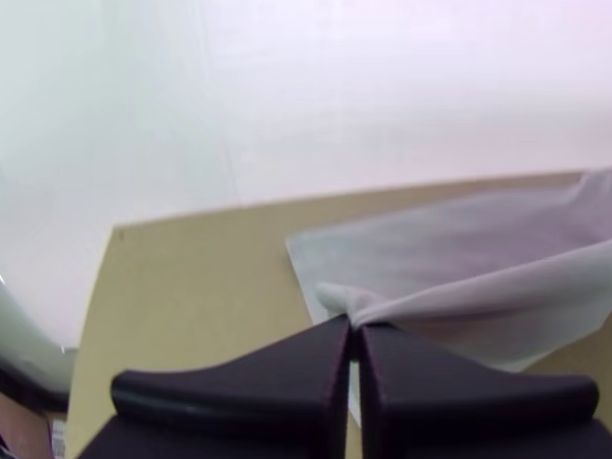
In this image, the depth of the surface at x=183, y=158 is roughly 48.4cm.
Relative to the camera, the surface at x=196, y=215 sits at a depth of 52.3cm.
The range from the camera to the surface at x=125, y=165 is 47.4cm.
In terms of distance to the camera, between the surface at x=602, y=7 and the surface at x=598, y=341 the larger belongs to the surface at x=602, y=7.
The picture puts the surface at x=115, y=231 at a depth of 51.8cm.
